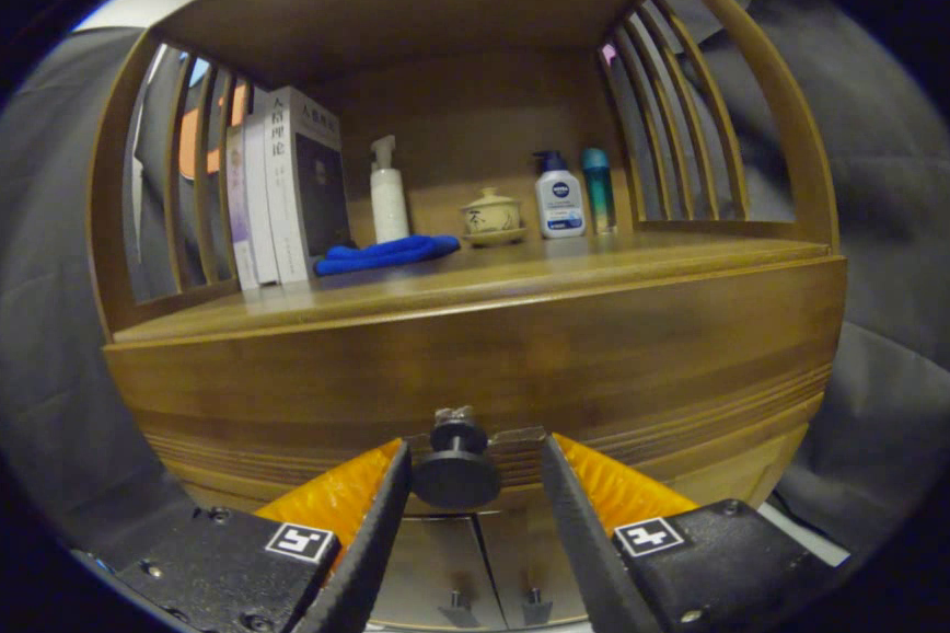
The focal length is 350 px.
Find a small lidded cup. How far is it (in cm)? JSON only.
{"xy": [490, 217], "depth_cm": 47.1}
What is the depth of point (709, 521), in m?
0.057
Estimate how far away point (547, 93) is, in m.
0.492
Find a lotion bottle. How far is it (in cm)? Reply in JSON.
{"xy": [559, 198], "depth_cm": 49.1}
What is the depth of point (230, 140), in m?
0.318
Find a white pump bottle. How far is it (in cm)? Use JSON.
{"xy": [389, 192], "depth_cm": 47.0}
